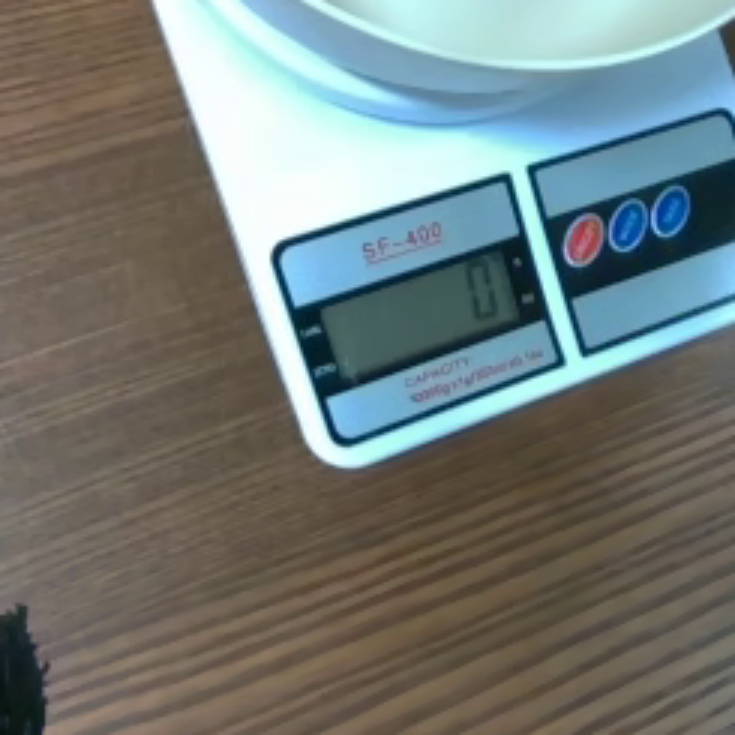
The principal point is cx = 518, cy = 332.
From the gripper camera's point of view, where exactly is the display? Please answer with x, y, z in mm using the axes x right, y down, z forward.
(-18, -8, 260)
